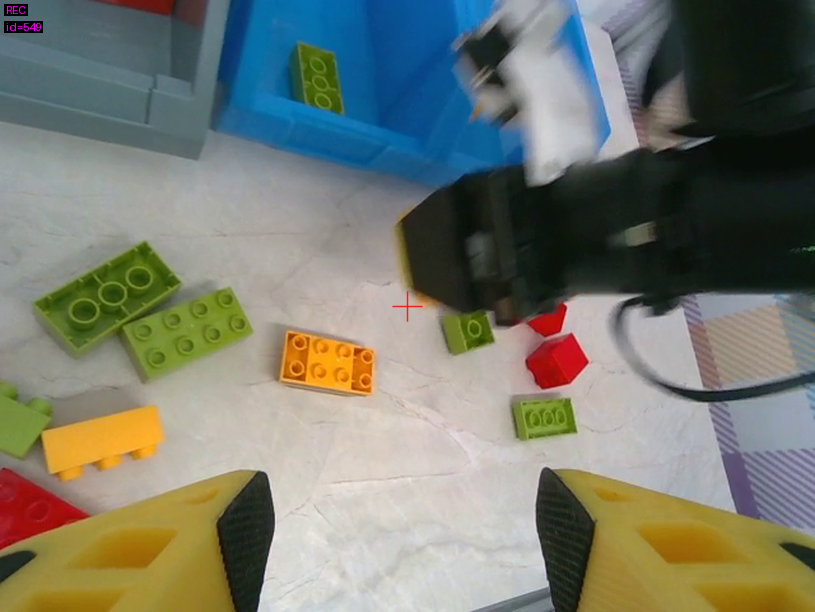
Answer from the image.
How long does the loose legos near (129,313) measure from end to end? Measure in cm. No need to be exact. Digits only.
7

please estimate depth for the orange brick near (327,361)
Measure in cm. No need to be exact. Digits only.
32

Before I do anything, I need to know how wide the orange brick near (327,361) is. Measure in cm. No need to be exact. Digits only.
3

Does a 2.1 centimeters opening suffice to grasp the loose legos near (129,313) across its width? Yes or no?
No

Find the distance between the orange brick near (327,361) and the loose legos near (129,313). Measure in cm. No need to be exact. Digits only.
12

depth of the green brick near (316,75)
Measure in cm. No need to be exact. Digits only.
38

